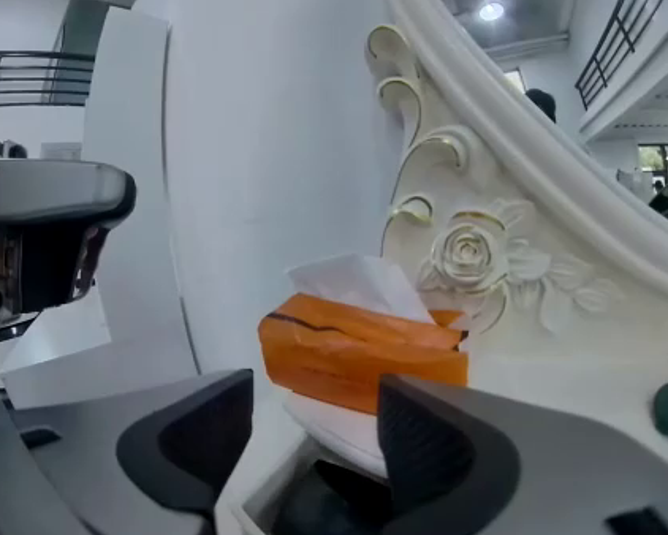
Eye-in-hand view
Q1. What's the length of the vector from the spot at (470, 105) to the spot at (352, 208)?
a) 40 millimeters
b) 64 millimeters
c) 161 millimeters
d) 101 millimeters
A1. c)

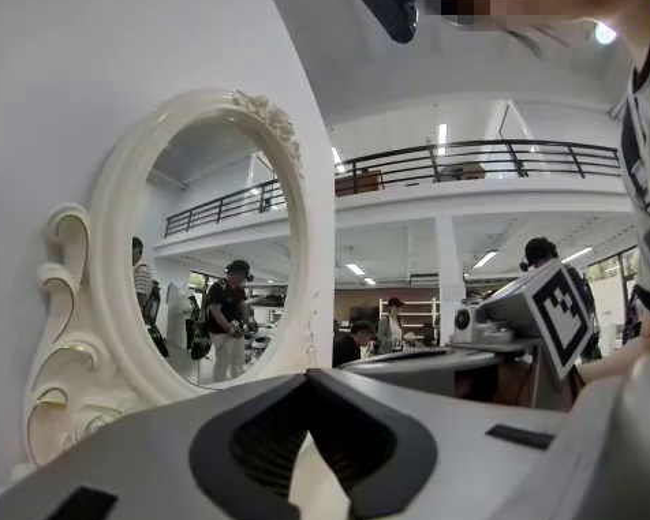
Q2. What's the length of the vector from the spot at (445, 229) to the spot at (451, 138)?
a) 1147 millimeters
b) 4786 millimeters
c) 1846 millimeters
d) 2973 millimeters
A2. c)

